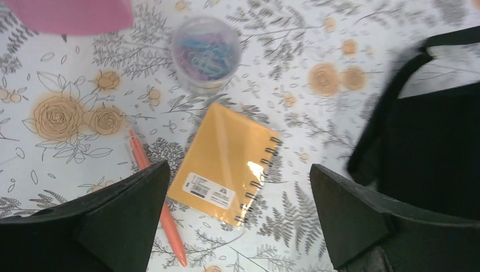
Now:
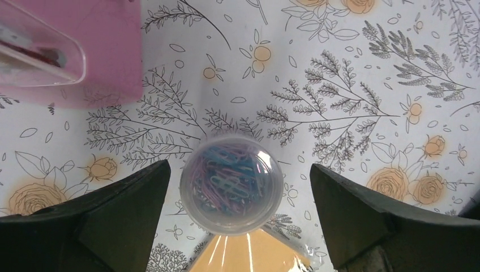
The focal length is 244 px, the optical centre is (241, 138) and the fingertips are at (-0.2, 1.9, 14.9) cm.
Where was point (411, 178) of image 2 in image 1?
[339, 71]
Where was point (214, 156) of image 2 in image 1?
[191, 44]
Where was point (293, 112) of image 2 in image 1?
[245, 28]
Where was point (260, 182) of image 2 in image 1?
[227, 61]
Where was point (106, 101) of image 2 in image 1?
[106, 27]
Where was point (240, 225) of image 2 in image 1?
[216, 85]
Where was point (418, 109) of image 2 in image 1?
[332, 21]
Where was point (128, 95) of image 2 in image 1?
[123, 22]
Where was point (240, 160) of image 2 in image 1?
[211, 46]
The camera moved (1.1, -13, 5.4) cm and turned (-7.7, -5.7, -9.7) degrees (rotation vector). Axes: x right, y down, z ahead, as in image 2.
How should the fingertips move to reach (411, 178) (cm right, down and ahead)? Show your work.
Same point in image 1: (339, 71)
Lens distortion: small
With the camera's turn undone = (339, 71) rotated by (7.7, 5.7, 9.7) degrees = (388, 52)
Disparity in y = 52 - 178 = -126 px
Pixels from centre = 52 - 138 = -86 px
Depth = (focal length · move down - pixels from centre · move ahead) / disparity = (244 · (-13) - (-86) · 5.4) / (-126) = (-3172 - (-464.4)) / (-126) = -2707.6 / (-126) = 21.5 cm
Right of the camera ≈ 15.2 cm
Down from the camera ≈ 3.5 cm
From the fingertips = (right, down, depth) - fingertips = (15.2, 3.5, 21.5) - (-0.2, 1.9, 14.9) = (15.4, 1.6, 6.6) cm
Between the fingers? no
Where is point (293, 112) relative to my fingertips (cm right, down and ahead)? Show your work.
Same point in image 1: (245, 28)
Lens distortion: small
With the camera's turn undone = (245, 28) rotated by (7.7, 5.7, 9.7) degrees = (294, -11)
Disparity in y = -11 - 112 = -123 px
Pixels from centre = -11 - 138 = -149 px
Depth = (focal length · move down - pixels from centre · move ahead) / disparity = (244 · (-13) - (-149) · 5.4) / (-123) = (-3172 - (-804.6)) / (-123) = -2367.4 / (-123) = 19.2 cm
Right of the camera = (x - centre x) · depth / focal length = (293 - 241) · 19.2 / 244 = 4.1 cm
Down from the camera = (y - centre y) · depth / focal length = (112 - 138) · 19.2 / 244 = -2.0 cm
From the fingertips = (right, down, depth) - fingertips = (4.1, -2.0, 19.2) - (-0.2, 1.9, 14.9) = (4.3, -3.9, 4.3) cm
Between the fingers? no
